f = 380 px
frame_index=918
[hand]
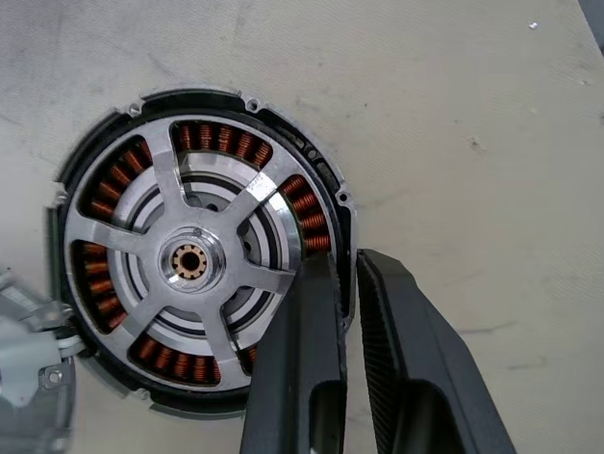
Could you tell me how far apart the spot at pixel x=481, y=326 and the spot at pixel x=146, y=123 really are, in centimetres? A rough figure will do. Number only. 11
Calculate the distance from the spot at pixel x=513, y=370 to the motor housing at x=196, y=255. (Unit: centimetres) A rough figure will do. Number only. 10
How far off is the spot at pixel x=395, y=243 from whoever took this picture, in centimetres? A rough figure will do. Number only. 11
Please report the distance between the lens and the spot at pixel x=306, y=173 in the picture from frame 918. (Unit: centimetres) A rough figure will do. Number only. 10
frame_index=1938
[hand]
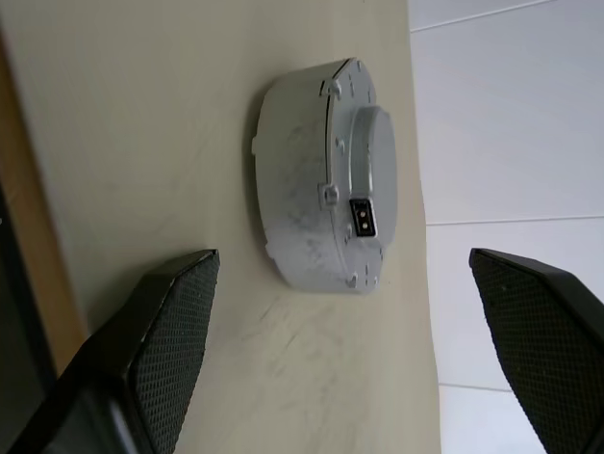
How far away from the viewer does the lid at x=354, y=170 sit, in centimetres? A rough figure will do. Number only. 12
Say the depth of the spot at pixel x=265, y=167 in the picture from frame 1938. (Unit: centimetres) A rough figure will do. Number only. 11
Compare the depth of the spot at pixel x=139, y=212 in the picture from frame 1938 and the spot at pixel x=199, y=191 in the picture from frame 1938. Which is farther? spot at pixel x=199, y=191 in the picture from frame 1938
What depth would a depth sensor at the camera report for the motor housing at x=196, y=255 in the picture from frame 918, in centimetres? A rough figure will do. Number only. 10
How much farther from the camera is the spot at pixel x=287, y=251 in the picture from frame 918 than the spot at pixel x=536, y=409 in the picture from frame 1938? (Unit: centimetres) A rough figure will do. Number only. 3
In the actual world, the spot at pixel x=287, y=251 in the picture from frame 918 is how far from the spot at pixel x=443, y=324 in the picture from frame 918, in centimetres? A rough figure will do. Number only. 5
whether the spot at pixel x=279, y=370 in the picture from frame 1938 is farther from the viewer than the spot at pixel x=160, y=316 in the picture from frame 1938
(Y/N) Y.
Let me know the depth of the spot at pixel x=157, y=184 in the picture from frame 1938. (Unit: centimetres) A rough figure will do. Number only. 9
